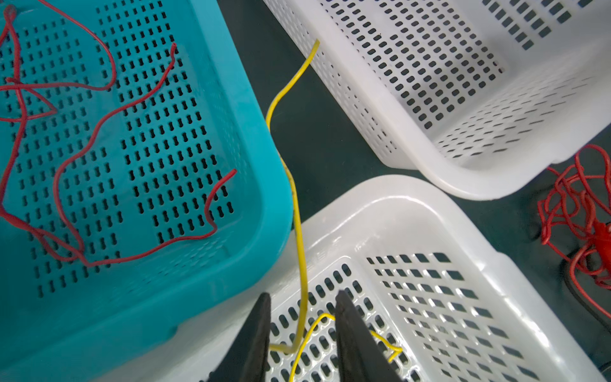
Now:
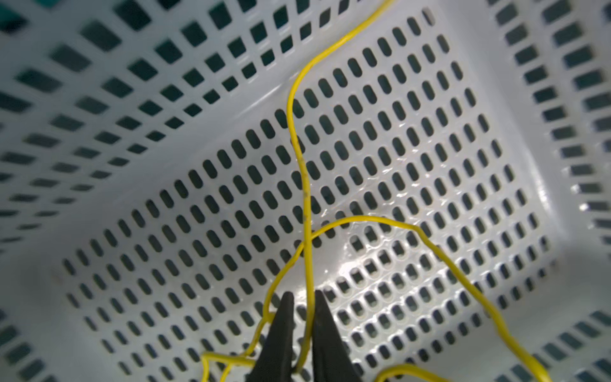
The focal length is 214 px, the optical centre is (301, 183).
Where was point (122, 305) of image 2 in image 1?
out of view
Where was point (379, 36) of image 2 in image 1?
[317, 283]
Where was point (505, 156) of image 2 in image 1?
[410, 361]
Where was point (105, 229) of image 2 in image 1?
out of view
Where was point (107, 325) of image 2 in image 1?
out of view
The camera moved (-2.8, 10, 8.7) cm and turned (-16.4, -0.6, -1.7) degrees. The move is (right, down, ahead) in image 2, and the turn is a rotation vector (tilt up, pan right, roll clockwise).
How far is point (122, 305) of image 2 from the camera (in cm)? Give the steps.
Match in image 1: out of view, so can't triangulate
Depth by eye ≈ 12.6 cm
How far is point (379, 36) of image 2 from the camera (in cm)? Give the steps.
Match in image 1: (317, 283)
Lens distortion: small, but non-square pixels can throw off triangulation
Depth by eye ≈ 11.6 cm
